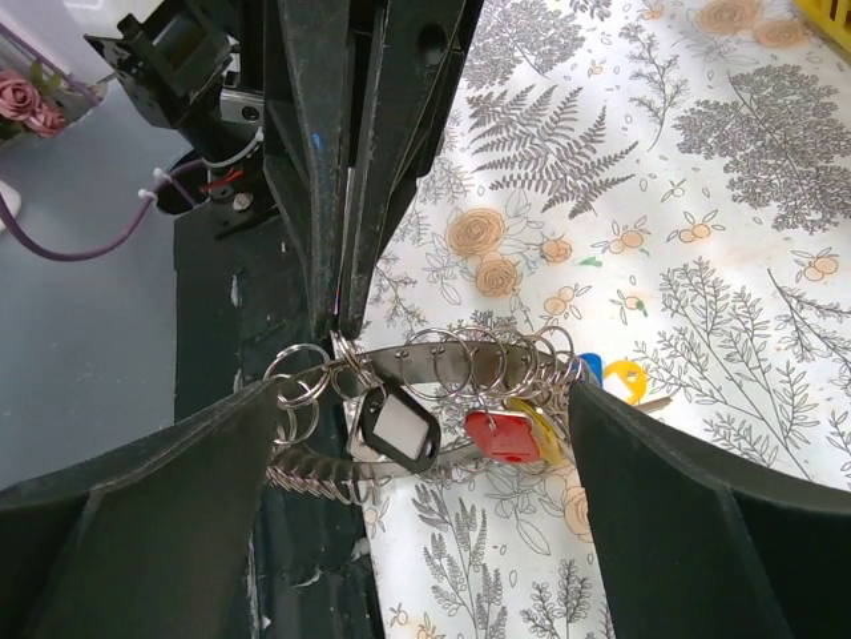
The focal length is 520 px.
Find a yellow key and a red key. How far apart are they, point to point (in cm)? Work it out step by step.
Yellow key: at (630, 372), depth ≈ 26.9 cm
Red key: at (524, 451), depth ≈ 23.1 cm
Offset in the image plane ≈ 7.0 cm
Depth offset = 26.9 - 23.1 = 3.8 cm
Total distance = √(offset in the image plane² + depth offset²) = √(7.0² + 3.8²) = 8.0 cm
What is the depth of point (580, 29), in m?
0.41
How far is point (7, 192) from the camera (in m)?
0.60
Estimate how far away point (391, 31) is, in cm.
12.9
